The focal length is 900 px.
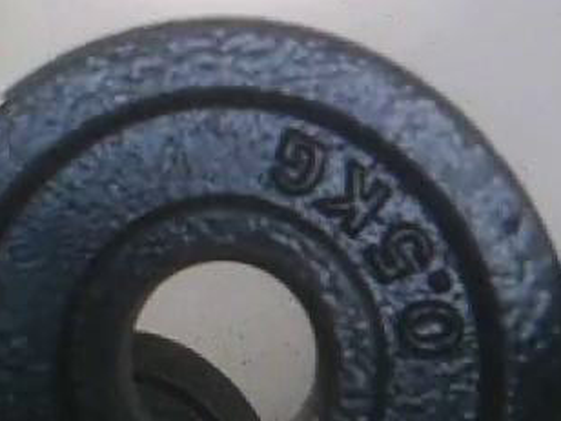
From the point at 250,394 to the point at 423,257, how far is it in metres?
0.20

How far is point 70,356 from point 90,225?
0.56 inches

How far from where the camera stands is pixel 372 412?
0.10 m

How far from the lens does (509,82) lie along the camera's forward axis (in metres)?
0.21

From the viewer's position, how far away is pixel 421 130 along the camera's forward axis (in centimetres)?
9.9

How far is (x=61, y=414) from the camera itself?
0.316 ft

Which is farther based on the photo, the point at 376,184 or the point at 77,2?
the point at 77,2

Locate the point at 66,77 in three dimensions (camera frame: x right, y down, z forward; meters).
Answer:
(-0.023, -0.014, 0.095)

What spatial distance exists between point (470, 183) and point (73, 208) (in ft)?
0.14

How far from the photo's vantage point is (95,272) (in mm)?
98

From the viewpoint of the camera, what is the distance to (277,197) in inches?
3.92

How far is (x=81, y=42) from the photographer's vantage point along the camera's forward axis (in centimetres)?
44.4

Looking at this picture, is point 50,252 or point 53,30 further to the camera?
point 53,30

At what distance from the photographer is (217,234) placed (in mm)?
100

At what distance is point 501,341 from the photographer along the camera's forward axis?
0.10 m

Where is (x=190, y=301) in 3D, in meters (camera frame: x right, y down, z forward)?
(-0.032, 0.033, 0.323)

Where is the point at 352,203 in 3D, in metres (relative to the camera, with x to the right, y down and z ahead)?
(0.008, -0.001, 0.100)

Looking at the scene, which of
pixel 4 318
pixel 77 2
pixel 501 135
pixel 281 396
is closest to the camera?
pixel 4 318

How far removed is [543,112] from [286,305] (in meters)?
0.10

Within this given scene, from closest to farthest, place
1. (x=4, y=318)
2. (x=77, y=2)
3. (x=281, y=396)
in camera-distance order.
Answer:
1. (x=4, y=318)
2. (x=281, y=396)
3. (x=77, y=2)

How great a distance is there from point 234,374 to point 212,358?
0.57 inches
